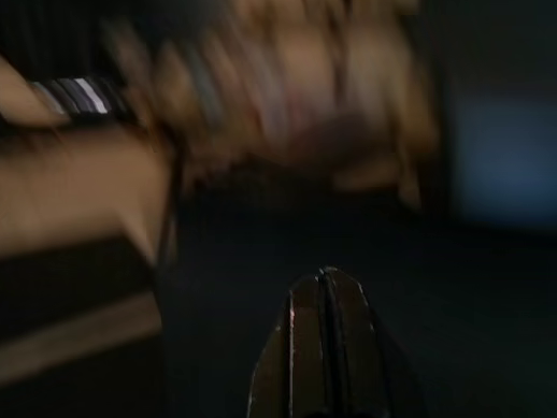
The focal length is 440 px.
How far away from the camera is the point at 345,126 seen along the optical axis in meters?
0.839

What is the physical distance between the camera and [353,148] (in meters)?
0.844

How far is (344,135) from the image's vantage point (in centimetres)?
84.5

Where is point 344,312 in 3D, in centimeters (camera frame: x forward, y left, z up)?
(8.8, -1.3, -2.1)

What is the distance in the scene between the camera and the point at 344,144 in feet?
2.788

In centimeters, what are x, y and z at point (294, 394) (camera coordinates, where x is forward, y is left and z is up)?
(7.4, -0.3, -3.2)

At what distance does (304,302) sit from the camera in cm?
9.2

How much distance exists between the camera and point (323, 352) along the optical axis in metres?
0.081

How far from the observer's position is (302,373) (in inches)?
3.04

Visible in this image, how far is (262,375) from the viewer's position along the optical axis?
8.2 cm

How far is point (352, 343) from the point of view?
8.1cm

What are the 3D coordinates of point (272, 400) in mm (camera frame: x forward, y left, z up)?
(75, 1, -33)
